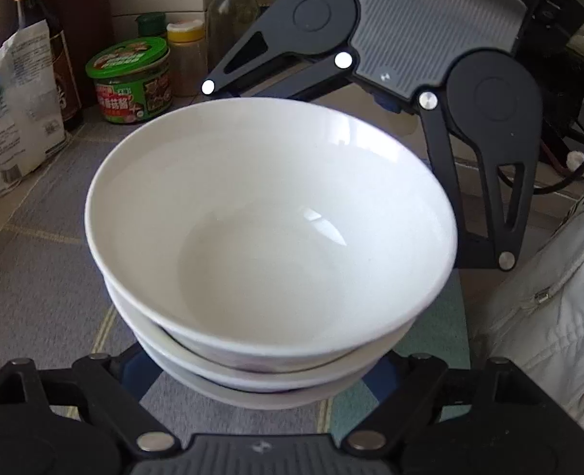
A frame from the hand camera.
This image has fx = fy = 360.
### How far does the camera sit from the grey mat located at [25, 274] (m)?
0.232 m.

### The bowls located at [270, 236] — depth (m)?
0.141 m.

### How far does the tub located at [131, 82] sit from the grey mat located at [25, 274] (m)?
0.232 m.

